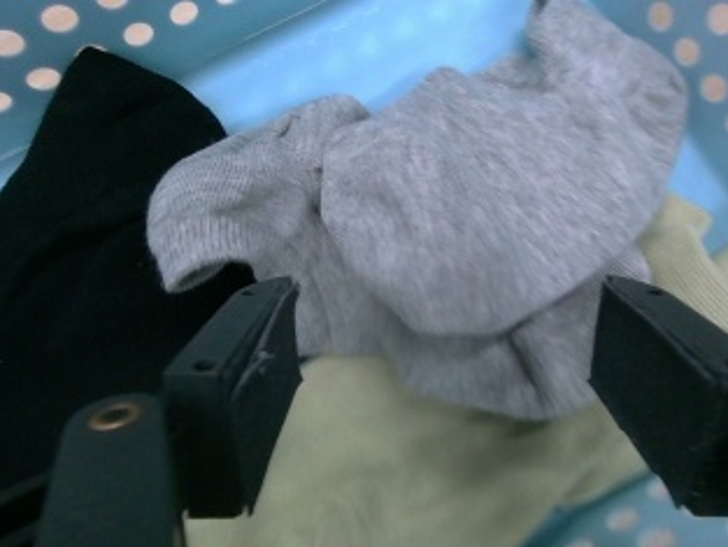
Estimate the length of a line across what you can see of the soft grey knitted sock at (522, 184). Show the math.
Actual span ≈ 7.7 cm
Edges: (448, 70), (585, 281)
Span in pixels = sqrt((585 - 448)^2 + (281 - 70)^2) = 252 px
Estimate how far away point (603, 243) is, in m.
0.14
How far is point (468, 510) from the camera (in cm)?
14.1
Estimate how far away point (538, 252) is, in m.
0.14
